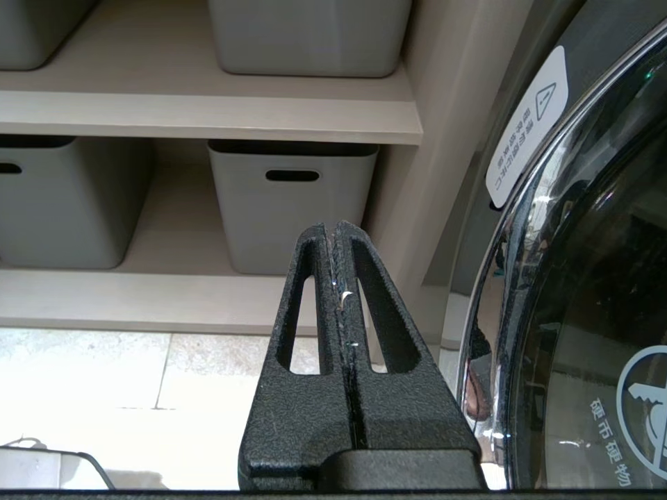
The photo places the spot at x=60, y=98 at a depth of 50.8 centimetres.
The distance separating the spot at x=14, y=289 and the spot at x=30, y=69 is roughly 44.2 centimetres.
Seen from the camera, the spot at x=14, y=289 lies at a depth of 78.7 centimetres.
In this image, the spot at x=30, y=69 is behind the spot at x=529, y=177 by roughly 25.7 centimetres.
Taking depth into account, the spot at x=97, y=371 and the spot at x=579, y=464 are 73.2 centimetres apart.
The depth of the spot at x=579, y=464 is 24.7 centimetres.
